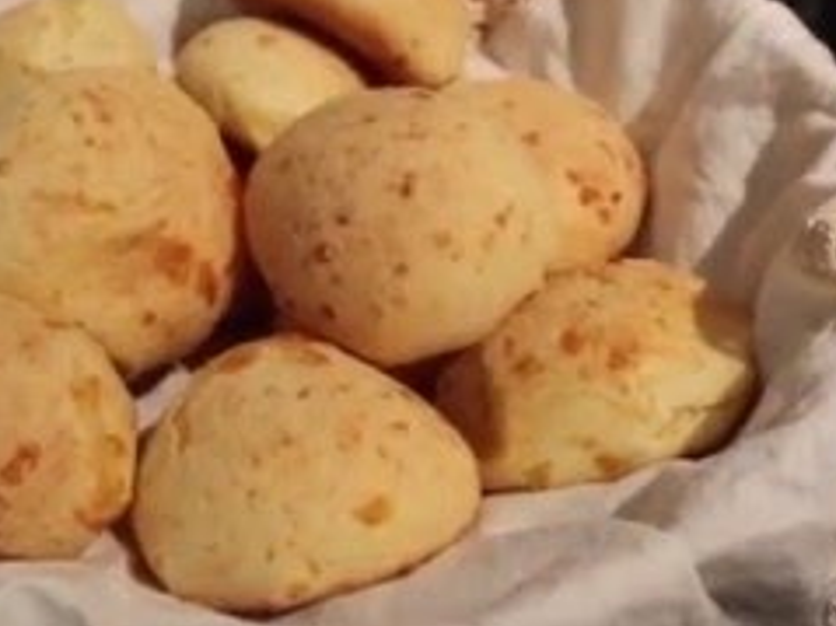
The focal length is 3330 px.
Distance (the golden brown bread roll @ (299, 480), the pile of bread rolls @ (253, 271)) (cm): 8.4
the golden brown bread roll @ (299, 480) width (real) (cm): 6.1
